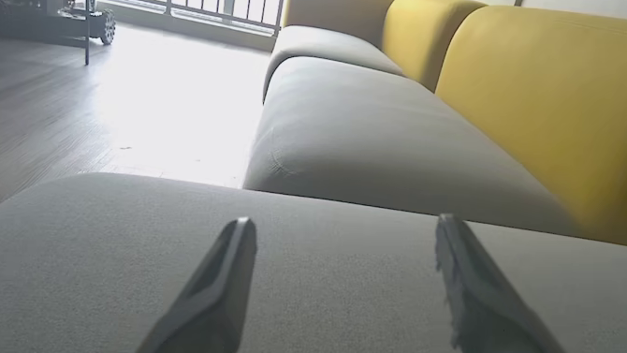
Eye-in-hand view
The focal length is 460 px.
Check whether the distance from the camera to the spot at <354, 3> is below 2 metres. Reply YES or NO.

NO

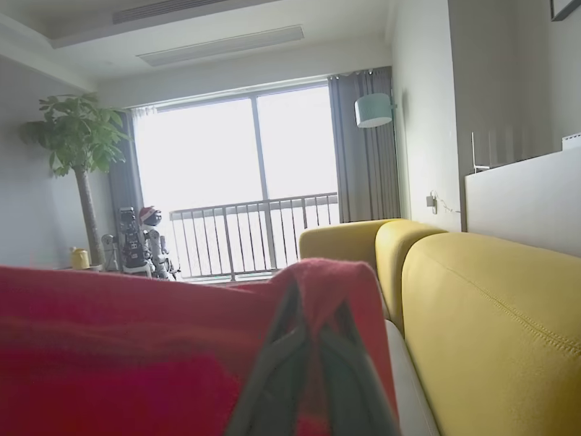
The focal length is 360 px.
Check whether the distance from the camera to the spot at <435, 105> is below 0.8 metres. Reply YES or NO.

NO

